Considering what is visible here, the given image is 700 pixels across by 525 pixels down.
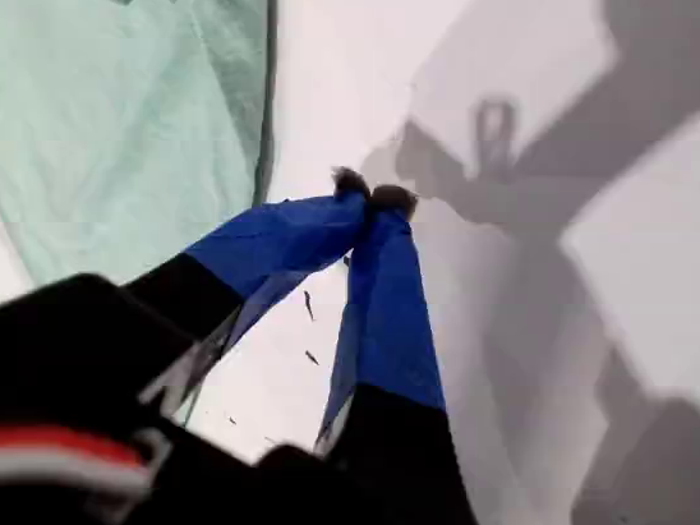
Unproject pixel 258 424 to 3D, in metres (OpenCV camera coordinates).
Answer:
(-0.037, 0.065, 0.252)

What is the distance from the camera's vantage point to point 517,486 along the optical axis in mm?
184

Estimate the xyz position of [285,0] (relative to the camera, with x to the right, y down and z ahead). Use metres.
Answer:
(-0.021, -0.085, 0.204)

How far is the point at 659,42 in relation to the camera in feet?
0.461

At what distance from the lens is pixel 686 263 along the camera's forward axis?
14.5cm

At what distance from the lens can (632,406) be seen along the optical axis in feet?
0.523

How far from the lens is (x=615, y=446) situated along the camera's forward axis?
0.538 ft

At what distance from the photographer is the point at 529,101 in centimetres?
16.1

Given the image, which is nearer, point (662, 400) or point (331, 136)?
point (662, 400)

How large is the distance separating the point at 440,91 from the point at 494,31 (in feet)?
0.070

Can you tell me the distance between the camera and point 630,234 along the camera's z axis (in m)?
0.152

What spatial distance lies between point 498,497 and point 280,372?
0.091 m

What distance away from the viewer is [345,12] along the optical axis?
7.49 inches

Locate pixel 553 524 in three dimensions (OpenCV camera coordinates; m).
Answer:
(0.058, 0.075, 0.179)

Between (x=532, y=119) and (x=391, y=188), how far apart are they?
4.7cm

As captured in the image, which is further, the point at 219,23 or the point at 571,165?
the point at 219,23

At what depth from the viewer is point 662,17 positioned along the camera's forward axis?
0.139 metres

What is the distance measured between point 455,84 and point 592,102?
1.48 inches

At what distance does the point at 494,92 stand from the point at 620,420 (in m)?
0.092

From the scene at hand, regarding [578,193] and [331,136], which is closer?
[578,193]

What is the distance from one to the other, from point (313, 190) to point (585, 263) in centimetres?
9.2
